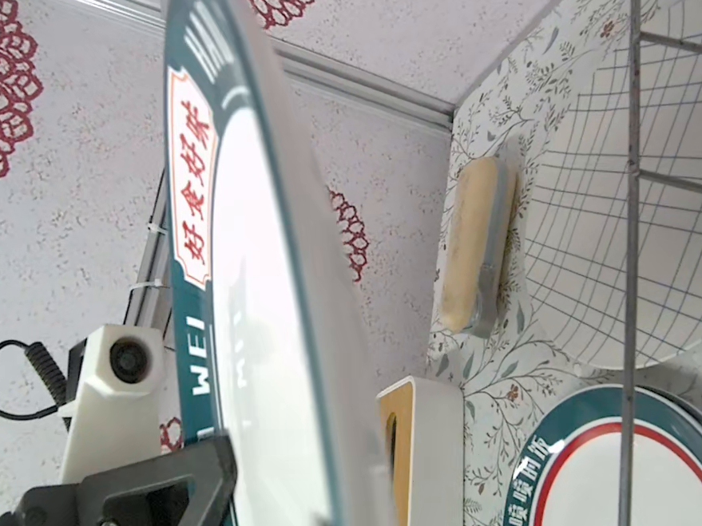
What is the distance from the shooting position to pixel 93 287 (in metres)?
0.657

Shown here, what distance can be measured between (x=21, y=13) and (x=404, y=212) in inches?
22.96

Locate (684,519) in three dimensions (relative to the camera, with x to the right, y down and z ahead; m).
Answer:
(0.186, 0.135, 0.302)

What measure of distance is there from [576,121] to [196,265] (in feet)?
1.391

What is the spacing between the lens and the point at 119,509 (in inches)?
7.79

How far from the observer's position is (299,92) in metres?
0.816

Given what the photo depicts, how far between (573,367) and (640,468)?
107 millimetres

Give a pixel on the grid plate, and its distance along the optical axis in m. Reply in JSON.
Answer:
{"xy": [690, 120], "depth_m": 0.380}

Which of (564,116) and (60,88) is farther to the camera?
(60,88)

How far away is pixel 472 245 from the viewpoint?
560 mm

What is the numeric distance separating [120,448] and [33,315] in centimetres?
47.2

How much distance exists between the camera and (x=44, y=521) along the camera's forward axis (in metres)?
0.195

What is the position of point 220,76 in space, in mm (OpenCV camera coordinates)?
(-30, -40, 124)

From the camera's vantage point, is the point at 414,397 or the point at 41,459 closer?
the point at 414,397

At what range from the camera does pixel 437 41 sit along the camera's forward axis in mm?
737

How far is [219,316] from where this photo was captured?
17.7cm

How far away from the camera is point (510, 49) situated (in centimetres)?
67.7

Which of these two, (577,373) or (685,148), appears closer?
(685,148)
